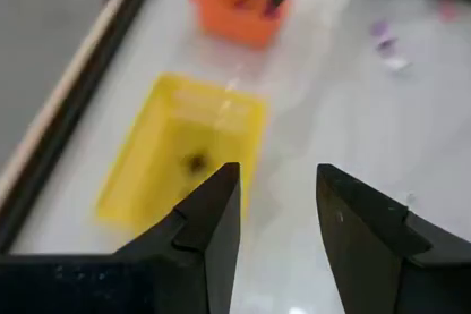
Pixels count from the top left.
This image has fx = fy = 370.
Along the tool axis, the yellow basket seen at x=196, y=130 sits beyond the tool tip by 26.4 cm.
Relative to the end effector, the yellow basket falls on the left.
